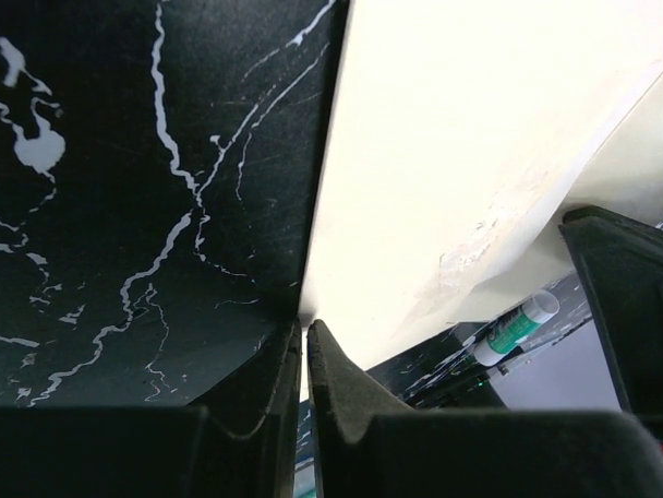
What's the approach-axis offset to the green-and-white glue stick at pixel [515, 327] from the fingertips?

3.7 inches or so.

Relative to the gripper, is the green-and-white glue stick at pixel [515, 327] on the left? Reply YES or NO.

NO

